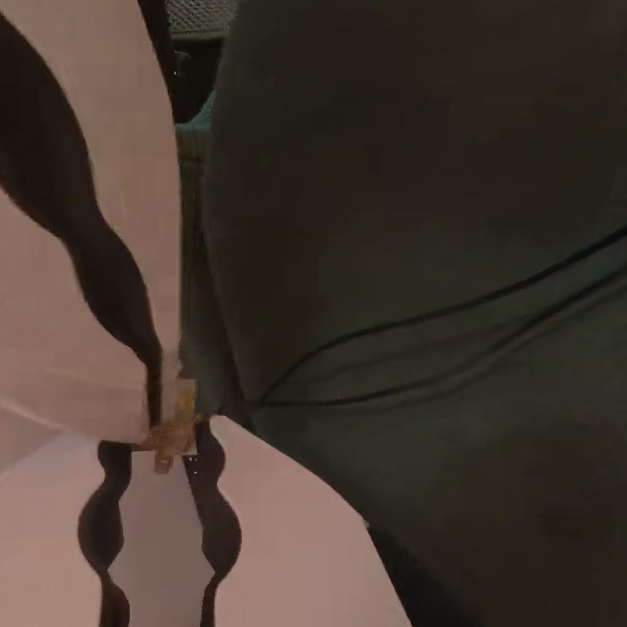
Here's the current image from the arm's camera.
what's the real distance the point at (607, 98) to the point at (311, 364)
Just about 90 mm.

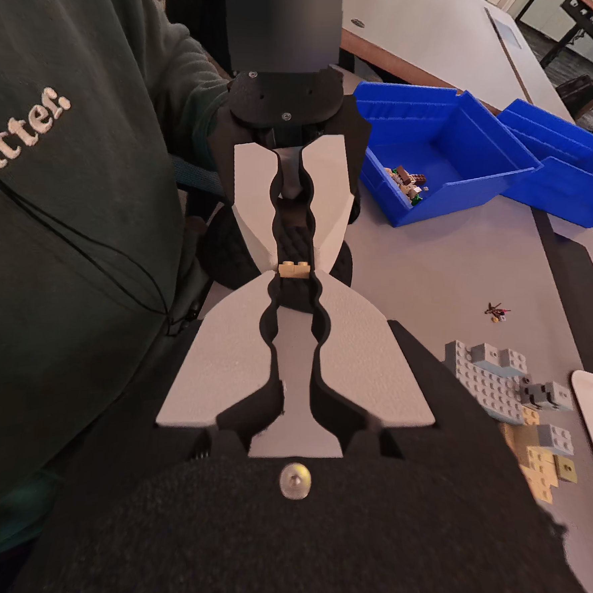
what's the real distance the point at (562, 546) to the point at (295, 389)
Just about 308 mm.

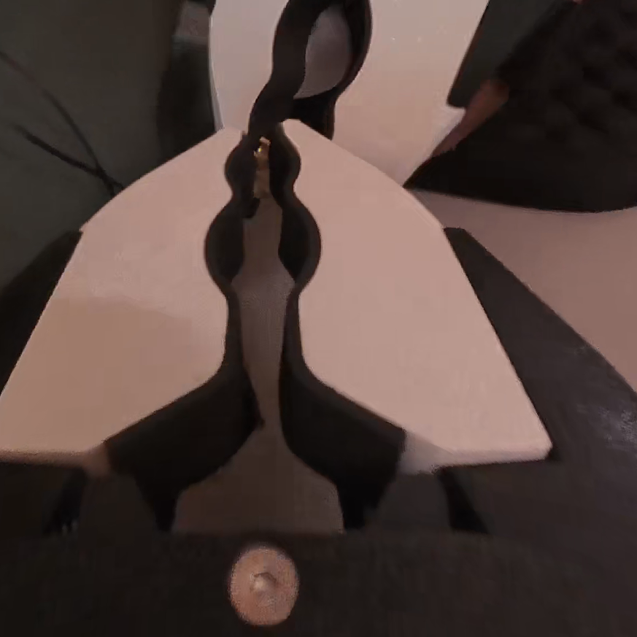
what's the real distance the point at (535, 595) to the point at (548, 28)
Just about 123 mm.

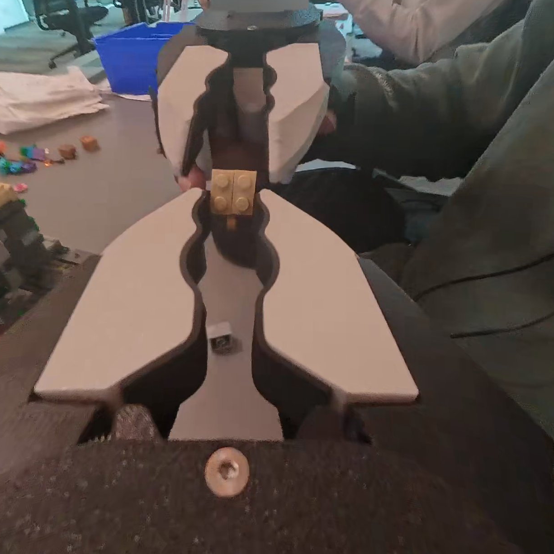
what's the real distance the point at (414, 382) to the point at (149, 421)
Just about 46 mm.

